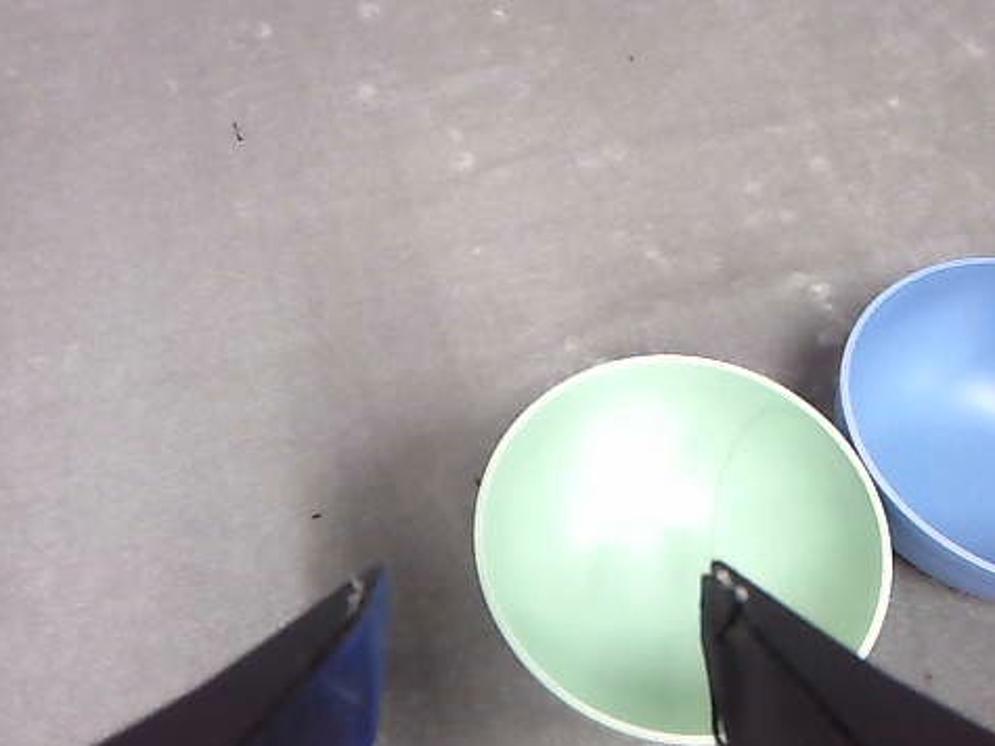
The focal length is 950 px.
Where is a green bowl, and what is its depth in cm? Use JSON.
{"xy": [648, 470], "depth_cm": 41.5}
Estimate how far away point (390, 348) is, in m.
0.473
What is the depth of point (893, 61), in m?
0.576
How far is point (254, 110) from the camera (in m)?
0.556
